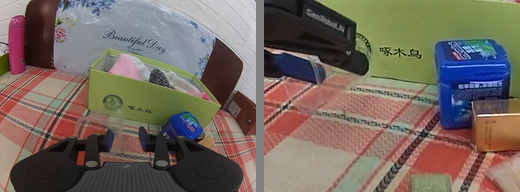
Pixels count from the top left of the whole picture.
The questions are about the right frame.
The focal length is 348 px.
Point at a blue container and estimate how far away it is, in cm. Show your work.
Location: (470, 80)
Edge pixels: (437, 85), (510, 80)
Apparent span = √((510 - 437)² + (85 - 80)²) = 73 px
True span ≈ 5.5 cm
Depth = focal length × true span / apparent span = 348 × 5.5 / 73 = 26.2 cm
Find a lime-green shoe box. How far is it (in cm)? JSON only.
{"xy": [473, 29], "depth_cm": 28.6}
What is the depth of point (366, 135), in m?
0.276
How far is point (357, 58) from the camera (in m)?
0.242
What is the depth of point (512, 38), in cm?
27.6
